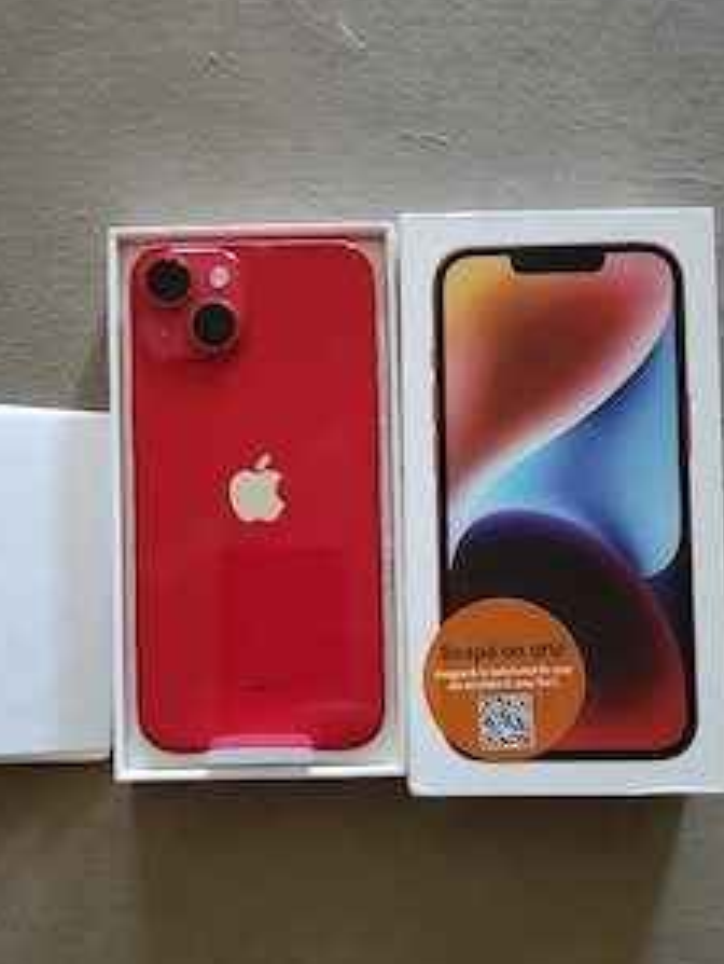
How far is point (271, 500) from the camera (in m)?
0.27
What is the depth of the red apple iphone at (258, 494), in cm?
27.3
